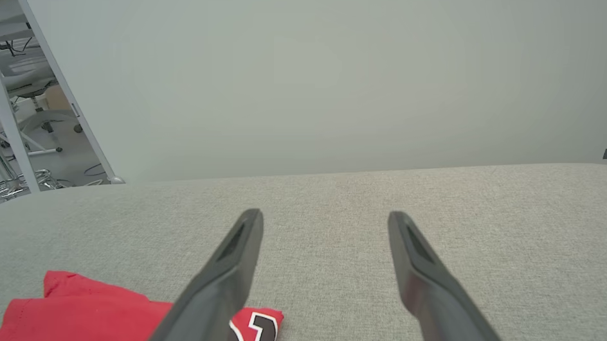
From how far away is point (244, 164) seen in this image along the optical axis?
0.768 meters

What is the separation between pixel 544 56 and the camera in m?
0.498

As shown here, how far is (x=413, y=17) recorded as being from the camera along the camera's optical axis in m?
0.523

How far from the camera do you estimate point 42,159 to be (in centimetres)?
212.3

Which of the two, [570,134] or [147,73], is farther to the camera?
[147,73]

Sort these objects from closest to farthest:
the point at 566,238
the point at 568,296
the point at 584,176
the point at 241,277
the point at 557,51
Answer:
the point at 241,277 → the point at 568,296 → the point at 566,238 → the point at 584,176 → the point at 557,51

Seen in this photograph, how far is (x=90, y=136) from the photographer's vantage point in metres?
0.858

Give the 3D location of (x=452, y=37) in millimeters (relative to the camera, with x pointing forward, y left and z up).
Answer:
(522, -245, 219)

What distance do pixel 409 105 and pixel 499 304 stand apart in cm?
43.7

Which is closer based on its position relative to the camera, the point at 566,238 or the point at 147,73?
the point at 566,238

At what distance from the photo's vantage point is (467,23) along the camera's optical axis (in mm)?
506

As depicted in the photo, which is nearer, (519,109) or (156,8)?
(519,109)

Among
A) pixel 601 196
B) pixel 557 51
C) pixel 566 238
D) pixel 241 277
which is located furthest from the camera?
pixel 557 51

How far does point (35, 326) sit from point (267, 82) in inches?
20.83

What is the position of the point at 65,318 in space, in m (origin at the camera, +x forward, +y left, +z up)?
(0.229, 0.178, -0.111)

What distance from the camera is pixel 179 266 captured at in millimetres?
311

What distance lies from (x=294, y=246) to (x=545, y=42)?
1.685 ft

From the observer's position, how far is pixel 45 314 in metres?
0.234

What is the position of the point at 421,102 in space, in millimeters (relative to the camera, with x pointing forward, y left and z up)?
(585, -218, 125)

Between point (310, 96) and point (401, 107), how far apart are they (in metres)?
0.177

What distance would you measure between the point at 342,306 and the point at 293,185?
22.2 cm

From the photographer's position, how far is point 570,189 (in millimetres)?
341

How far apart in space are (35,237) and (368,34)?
58.7 centimetres
